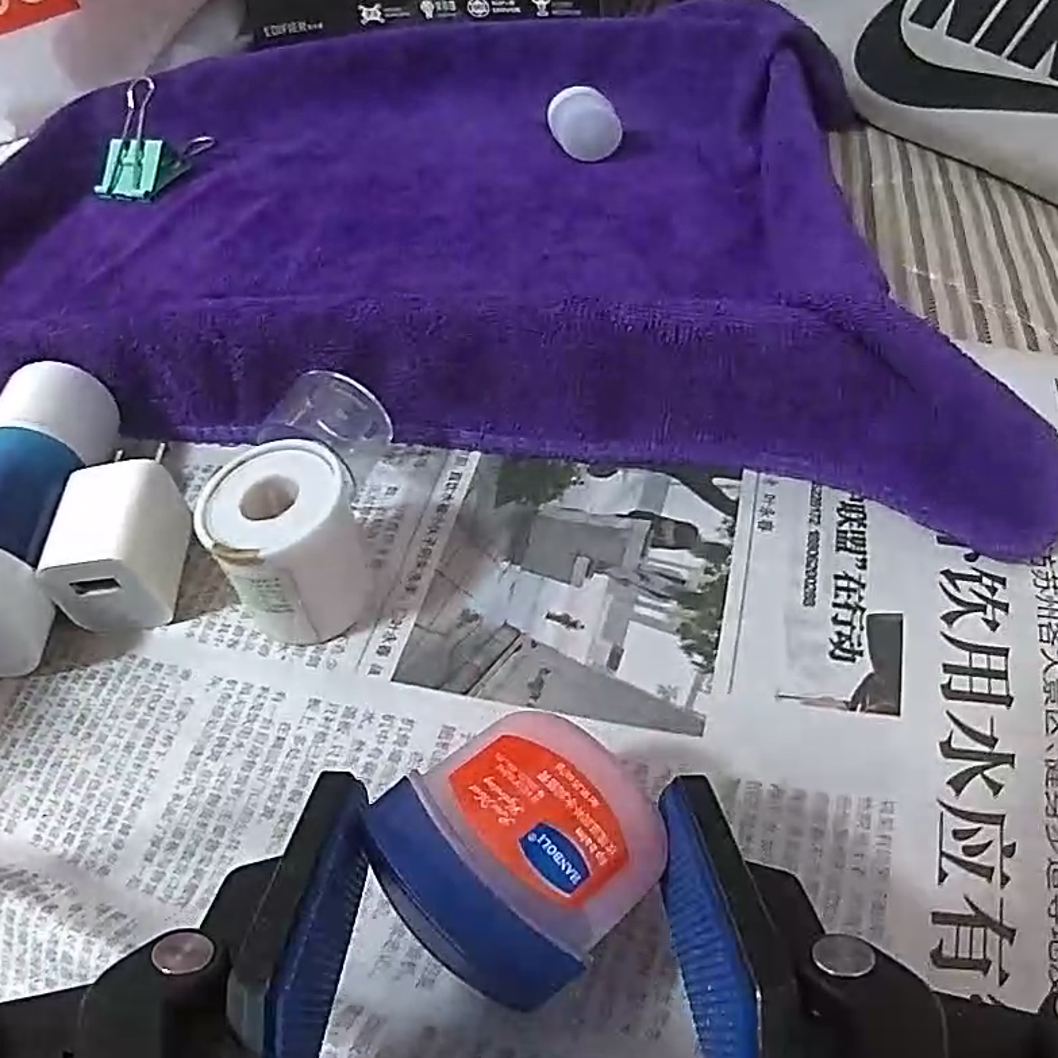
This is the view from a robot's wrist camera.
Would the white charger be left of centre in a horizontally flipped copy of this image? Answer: No
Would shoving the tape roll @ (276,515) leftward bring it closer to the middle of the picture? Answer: No
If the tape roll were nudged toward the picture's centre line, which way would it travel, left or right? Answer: Right
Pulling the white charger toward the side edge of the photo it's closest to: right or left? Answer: Left
